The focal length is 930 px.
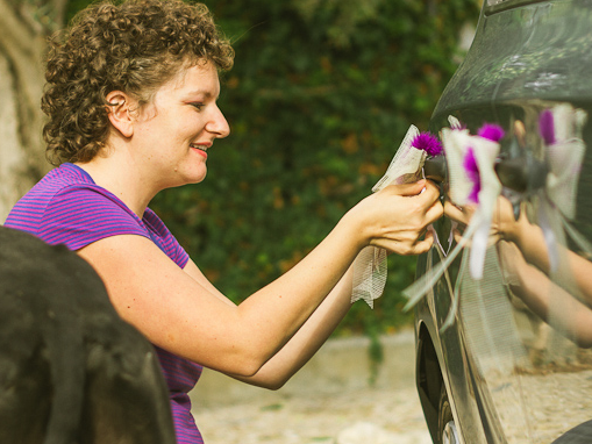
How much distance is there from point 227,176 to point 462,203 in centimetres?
476

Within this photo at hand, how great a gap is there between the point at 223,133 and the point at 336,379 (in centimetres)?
410

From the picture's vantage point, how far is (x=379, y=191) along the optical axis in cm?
197

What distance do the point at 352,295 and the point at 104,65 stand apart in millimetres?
800

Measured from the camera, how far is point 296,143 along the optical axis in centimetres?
652

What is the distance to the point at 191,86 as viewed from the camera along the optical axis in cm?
222

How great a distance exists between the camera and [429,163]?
193 centimetres

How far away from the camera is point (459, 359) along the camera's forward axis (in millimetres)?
1961

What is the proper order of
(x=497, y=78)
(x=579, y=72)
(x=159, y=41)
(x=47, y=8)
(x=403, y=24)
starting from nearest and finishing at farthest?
(x=579, y=72)
(x=497, y=78)
(x=159, y=41)
(x=47, y=8)
(x=403, y=24)

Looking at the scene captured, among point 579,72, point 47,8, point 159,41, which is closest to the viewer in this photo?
point 579,72

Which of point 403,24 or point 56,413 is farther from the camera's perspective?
point 403,24

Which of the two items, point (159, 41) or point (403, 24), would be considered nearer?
point (159, 41)

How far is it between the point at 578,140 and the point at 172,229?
5350 mm

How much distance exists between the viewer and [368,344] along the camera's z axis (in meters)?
6.14

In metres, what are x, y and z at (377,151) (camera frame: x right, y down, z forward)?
(0.58, -0.50, 6.61)

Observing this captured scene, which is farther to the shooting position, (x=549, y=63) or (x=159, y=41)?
(x=159, y=41)

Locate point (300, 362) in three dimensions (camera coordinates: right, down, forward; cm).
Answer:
(1, 36, 239)

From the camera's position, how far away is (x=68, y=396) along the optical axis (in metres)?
1.35

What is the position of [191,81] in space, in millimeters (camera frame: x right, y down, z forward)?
(-248, -333, 2217)

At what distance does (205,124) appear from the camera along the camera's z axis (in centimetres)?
222

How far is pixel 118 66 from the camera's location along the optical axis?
2172mm

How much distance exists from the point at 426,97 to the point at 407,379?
1982mm

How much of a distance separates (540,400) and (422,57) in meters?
5.26
